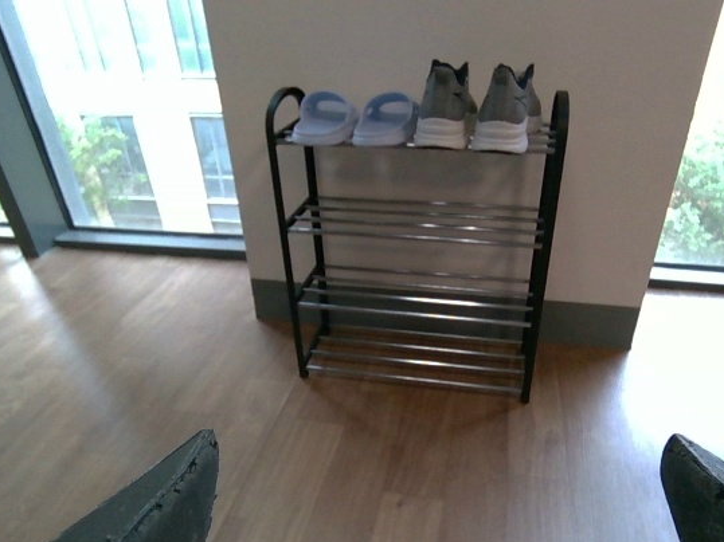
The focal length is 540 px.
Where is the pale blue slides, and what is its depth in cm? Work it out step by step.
Location: (353, 120)
Opposite edges: (299, 113), (352, 130)
Size in pixels = sqrt((352 - 299)^2 + (130 - 113)^2) = 56 px
True size ≈ 10.0 cm
Depth = focal length * true size / size in pixels = 540 * 10.0 / 56 = 96.4 cm
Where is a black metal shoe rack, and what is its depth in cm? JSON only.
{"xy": [547, 222], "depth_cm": 95.6}
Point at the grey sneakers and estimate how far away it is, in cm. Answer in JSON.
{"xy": [504, 102], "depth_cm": 84.1}
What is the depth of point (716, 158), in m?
1.371
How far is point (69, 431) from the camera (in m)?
1.040
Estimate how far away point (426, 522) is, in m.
0.849
